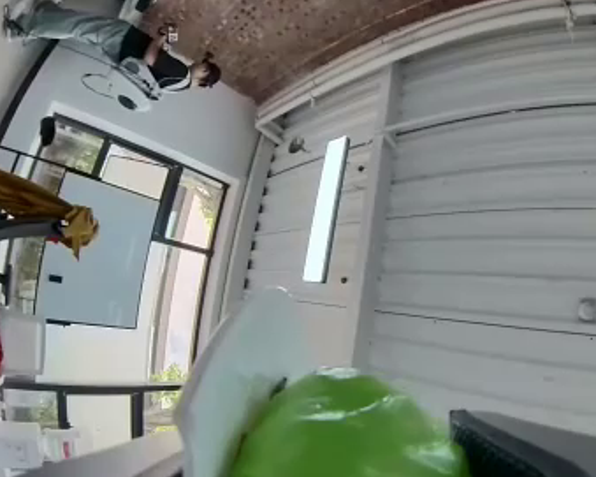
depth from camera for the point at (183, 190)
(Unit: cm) 327.9
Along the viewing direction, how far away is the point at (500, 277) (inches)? 49.7
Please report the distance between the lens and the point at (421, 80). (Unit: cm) 218.8
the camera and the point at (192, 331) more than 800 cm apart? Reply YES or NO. NO.
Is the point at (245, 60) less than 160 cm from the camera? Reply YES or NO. NO.
